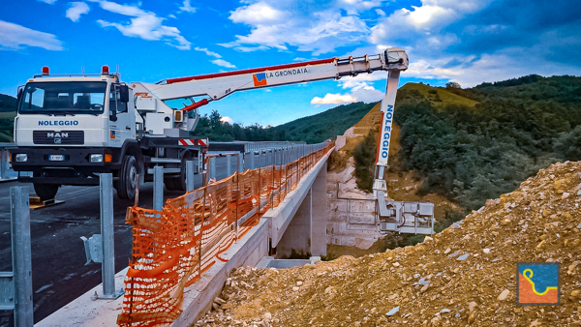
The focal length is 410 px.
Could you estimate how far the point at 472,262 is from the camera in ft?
13.2

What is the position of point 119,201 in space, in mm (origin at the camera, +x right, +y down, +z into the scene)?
(-4908, 1098, 11750)

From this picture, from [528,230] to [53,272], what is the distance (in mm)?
5909

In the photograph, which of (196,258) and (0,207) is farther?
(0,207)

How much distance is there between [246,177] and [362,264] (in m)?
2.91

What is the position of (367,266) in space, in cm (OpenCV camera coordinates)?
(96, 128, 509)

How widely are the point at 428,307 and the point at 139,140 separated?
10.7 metres

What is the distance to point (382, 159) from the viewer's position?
19.7m

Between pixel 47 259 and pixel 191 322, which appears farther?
pixel 47 259

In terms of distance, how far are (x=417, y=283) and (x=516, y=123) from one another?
55677mm

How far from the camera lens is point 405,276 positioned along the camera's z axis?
435 cm

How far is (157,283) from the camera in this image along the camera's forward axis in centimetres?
369

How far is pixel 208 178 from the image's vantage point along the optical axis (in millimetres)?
6715

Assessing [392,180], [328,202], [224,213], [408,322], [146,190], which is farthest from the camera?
[392,180]

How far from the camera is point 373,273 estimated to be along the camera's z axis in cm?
477

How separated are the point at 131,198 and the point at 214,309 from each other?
733cm

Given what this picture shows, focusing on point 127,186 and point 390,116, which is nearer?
point 127,186

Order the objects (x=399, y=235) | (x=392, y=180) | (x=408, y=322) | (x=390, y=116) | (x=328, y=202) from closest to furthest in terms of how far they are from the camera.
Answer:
1. (x=408, y=322)
2. (x=390, y=116)
3. (x=399, y=235)
4. (x=328, y=202)
5. (x=392, y=180)

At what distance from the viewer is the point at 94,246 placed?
3.80 m

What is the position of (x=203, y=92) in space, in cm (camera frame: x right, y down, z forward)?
(-306, -251, 1444)

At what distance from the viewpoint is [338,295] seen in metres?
4.39

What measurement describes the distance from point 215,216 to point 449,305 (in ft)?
10.2

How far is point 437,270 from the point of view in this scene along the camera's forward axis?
13.8 feet
